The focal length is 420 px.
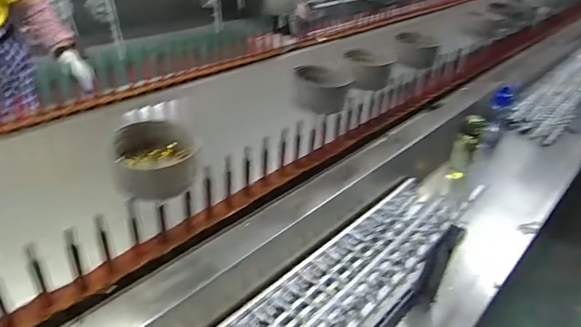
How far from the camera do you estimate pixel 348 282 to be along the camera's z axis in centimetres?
97.3

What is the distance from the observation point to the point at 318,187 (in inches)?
43.53

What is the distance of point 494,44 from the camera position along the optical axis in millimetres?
1862

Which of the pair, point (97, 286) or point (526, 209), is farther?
point (526, 209)

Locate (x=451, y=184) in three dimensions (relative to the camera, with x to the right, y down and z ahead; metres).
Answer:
(0.559, 0.071, 1.455)

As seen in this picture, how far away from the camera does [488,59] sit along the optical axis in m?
1.889

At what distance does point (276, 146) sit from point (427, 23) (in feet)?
4.535

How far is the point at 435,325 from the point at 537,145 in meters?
1.101

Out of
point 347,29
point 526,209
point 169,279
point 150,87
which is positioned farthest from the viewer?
point 347,29

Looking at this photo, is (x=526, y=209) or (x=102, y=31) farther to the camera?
(x=102, y=31)

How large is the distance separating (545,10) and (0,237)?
2.155 m

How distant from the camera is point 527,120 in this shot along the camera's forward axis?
187.4 centimetres

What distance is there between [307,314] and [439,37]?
1.483m

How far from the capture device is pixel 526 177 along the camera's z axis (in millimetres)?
1704

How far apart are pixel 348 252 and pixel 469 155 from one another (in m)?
0.625

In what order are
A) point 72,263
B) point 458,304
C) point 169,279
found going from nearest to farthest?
point 72,263, point 169,279, point 458,304

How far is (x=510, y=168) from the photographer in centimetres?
174.9

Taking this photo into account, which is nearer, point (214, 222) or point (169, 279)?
point (169, 279)

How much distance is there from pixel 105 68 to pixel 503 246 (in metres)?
1.508

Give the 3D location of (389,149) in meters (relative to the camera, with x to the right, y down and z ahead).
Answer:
(0.297, -0.044, 1.259)

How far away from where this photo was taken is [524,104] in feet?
6.134

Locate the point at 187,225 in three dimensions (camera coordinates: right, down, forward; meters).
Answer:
(-0.203, 0.121, 0.849)

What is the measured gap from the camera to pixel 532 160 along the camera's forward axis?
172.6 cm
